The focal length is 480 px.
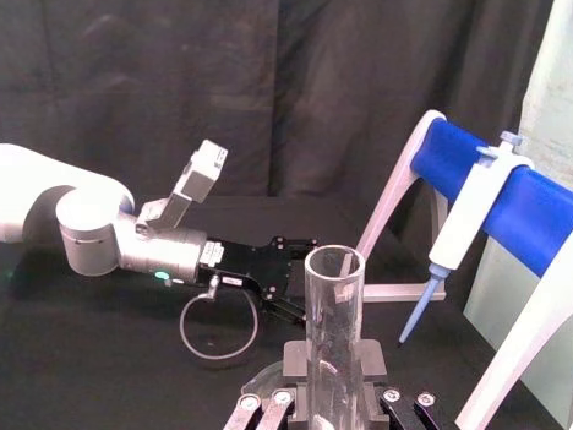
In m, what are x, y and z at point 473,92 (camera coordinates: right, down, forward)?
(0.364, -0.239, 0.926)

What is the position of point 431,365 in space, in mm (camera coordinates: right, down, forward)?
(178, 185, 590)

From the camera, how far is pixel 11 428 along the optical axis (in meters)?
0.442

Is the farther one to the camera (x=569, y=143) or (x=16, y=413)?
(x=569, y=143)

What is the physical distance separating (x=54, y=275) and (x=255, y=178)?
41.6cm

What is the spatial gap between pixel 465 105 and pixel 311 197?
356mm

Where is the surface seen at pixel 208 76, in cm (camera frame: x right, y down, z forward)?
(-13.6, -24.4, 84.6)

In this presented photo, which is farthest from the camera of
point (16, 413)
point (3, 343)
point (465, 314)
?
point (465, 314)

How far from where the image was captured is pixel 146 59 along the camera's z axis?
0.815 metres

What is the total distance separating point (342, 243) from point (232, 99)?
0.324m

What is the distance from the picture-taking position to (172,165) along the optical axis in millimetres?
912

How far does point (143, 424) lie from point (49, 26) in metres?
0.642

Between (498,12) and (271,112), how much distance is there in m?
0.452

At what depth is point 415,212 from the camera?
42.87 inches

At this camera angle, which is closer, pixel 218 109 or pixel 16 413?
pixel 16 413

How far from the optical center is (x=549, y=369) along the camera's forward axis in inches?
36.21

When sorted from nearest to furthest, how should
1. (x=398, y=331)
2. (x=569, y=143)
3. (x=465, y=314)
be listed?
(x=398, y=331)
(x=569, y=143)
(x=465, y=314)

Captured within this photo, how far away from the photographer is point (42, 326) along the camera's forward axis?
0.564 m

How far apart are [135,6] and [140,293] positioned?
466 millimetres

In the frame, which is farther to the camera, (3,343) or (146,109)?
(146,109)

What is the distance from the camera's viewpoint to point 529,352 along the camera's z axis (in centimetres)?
37.4

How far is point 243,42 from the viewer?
82.6 cm

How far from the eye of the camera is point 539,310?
14.40 inches
